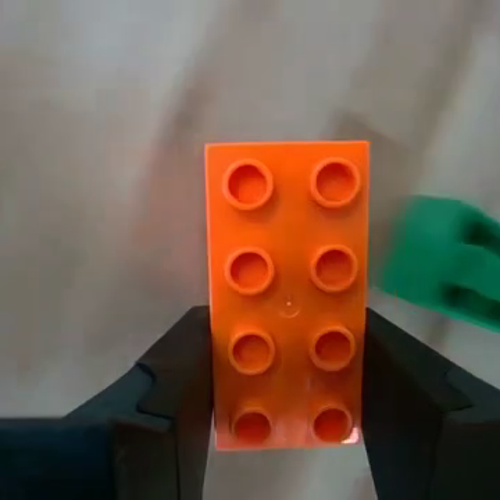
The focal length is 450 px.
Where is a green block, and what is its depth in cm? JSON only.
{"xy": [465, 268], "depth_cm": 13.5}
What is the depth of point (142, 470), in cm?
4.4
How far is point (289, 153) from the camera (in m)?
0.084
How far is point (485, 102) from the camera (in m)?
0.156
